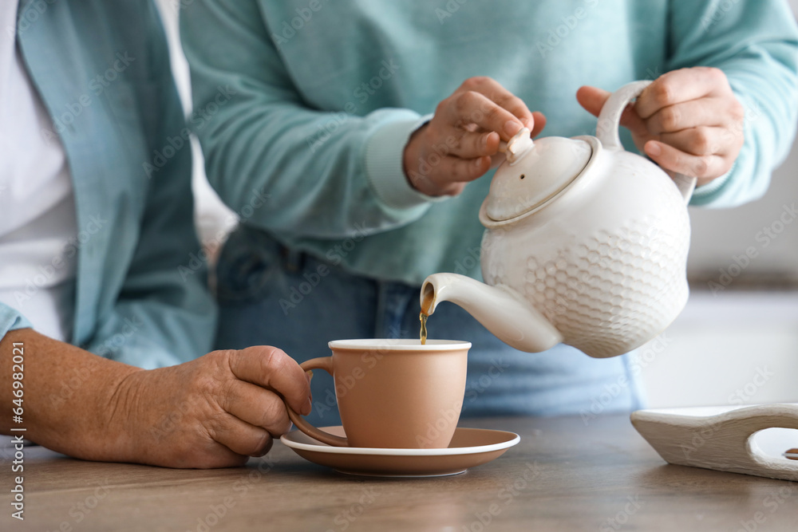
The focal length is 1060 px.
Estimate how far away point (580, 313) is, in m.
0.662
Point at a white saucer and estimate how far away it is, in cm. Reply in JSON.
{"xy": [404, 459], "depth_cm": 64.7}
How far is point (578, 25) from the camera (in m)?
0.919
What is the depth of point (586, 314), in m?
0.662
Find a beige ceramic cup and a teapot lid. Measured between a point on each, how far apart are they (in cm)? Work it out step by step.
Beige ceramic cup: pixel (393, 392), depth ≈ 66.7 cm
Teapot lid: pixel (534, 173), depth ≈ 66.2 cm
Difference across the image ≈ 16.3 cm
Depth difference = 66.7 - 66.2 = 0.5 cm
Total distance = √(difference across the image² + depth difference²) = √(16.3² + 0.5²) = 16.3 cm
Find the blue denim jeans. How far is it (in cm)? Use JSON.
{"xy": [392, 310], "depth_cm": 96.7}
